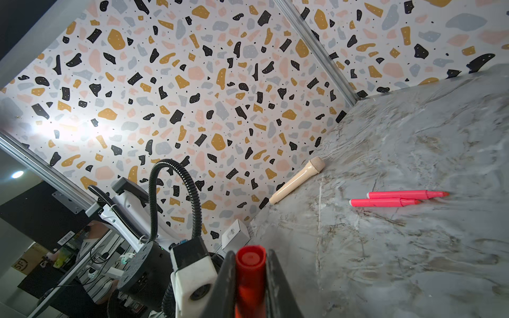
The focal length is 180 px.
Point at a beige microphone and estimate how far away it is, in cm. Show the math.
Position in the image: (315, 164)
Opposite edges: (273, 204), (321, 159)
Span in pixels = √((321 - 273)² + (204 - 159)²) = 66 px
Actual span ≈ 22.8 cm
Depth = focal length · actual span / span in pixels = 180 · 22.8 / 66 = 62.2 cm
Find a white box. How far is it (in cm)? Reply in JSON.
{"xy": [236, 236], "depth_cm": 62.1}
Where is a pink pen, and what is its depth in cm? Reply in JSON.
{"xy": [387, 202], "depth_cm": 33.6}
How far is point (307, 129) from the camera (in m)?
0.784
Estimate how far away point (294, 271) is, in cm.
40.1
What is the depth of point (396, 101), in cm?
54.4
